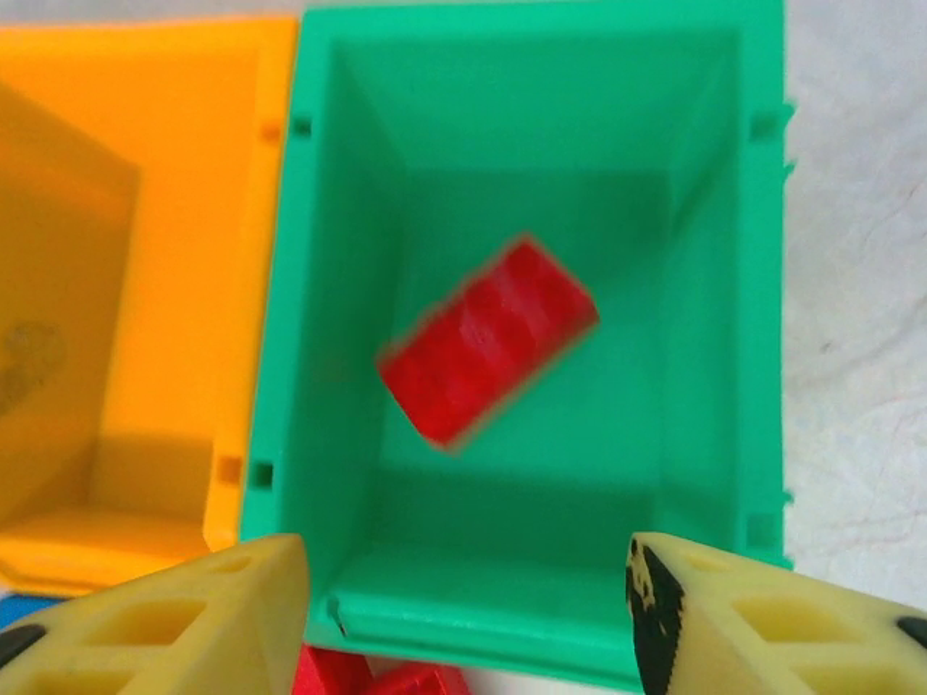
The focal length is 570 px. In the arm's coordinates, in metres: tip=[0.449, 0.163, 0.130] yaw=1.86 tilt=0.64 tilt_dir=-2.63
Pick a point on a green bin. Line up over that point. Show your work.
Green bin: pixel (610, 129)
Spot straight below the gripper: (515, 500)
Error right in the image ≈ 0.036 m
Error up in the image ≈ 0.117 m
Image right, in the arm's axes = (cos(yaw), sin(yaw)) = (cos(1.86), sin(1.86)) = (-0.285, 0.958)
Image up, in the arm's axes = (-sin(yaw), cos(yaw)) = (-0.958, -0.285)
Move = error right * image right + error up * image up = 0.036 * (-0.285, 0.958) + 0.117 * (-0.958, -0.285) = (-0.122, 0.001) m
Target = tip + move = (0.449, 0.163) + (-0.122, 0.001) = (0.327, 0.164) m
Distance to move = sqrt((-0.122)^2 + 0.001^2) = 0.122 m
Lined up to begin with (within 0.02 m)? 0.122 >= 0.02, so no
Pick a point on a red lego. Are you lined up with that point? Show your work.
Red lego: pixel (523, 310)
Spot straight below the gripper: (515, 500)
Error right in the image ≈ 0.007 m
Error up in the image ≈ 0.056 m
Image right, in the arm's axes = (cos(yaw), sin(yaw)) = (cos(1.86), sin(1.86)) = (-0.285, 0.958)
Image up, in the arm's axes = (-sin(yaw), cos(yaw)) = (-0.958, -0.285)
Move = error right * image right + error up * image up = 0.007 * (-0.285, 0.958) + 0.056 * (-0.958, -0.285) = (-0.056, -0.009) m
Target = tip + move = (0.449, 0.163) + (-0.056, -0.009) = (0.393, 0.154) m
Distance to move = sqrt((-0.056)^2 + (-0.009)^2) = 0.057 m
Lined up (within 0.02 m)? 0.057 >= 0.02, so no
